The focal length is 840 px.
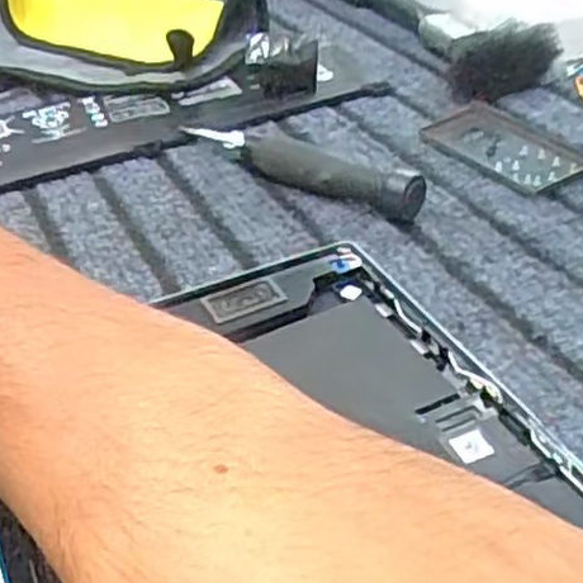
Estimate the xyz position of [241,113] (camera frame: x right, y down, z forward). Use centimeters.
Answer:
(-2.9, -10.1, 48.2)

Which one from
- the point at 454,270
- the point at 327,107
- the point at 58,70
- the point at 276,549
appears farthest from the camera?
the point at 58,70

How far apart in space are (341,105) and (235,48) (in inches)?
3.15

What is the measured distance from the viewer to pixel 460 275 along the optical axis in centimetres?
35.0

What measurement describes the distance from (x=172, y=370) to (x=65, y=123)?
1.216ft

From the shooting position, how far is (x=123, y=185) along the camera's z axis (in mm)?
428

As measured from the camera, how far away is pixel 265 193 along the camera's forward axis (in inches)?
16.07

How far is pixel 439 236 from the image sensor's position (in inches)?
14.72

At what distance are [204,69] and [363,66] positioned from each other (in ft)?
0.319

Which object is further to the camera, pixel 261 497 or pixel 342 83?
pixel 342 83

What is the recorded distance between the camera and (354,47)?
54.6 cm

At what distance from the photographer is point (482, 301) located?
333 mm

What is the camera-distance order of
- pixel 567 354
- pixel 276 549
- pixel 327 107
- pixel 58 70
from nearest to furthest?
1. pixel 276 549
2. pixel 567 354
3. pixel 327 107
4. pixel 58 70

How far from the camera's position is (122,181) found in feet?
1.413

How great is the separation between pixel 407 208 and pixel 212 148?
0.123m

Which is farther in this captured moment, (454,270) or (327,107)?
(327,107)

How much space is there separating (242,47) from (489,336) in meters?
0.266

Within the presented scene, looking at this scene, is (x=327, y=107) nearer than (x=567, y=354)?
No

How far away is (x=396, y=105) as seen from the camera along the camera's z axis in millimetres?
479

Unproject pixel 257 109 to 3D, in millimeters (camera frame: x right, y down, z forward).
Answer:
(-19, -104, 484)

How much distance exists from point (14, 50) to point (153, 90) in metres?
0.146

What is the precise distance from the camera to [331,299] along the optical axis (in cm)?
32.6

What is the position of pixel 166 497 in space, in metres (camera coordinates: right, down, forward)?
(-0.019, 0.031, 0.126)
